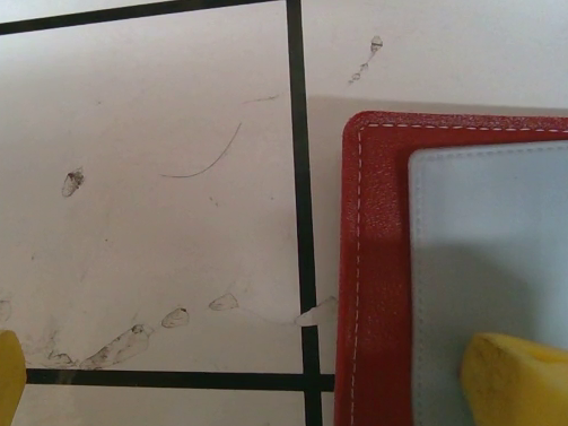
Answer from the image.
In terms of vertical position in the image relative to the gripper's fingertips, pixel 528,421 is further down.
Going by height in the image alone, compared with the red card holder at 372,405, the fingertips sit higher.
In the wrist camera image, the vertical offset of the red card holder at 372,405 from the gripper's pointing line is 0.5 in down.
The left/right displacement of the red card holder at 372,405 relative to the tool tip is 1.1 in to the right.
